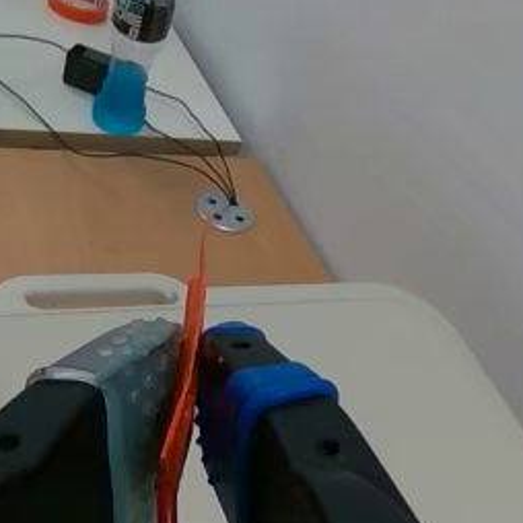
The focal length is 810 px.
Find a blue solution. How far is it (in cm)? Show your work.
Position in the image: (122, 101)
Opposite edges: (118, 134), (122, 60)
Size in pixels = √((122 − 118)² + (134 − 60)²) = 74 px
Actual size ≈ 9.3 cm
Distance = focal length × actual size ÷ size in pixels = 810 × 9.3 ÷ 74 = 101.8 cm
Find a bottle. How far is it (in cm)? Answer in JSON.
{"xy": [145, 1], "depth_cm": 92.7}
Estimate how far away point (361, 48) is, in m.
0.919
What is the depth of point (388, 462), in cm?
51.6
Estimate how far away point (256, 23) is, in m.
1.110
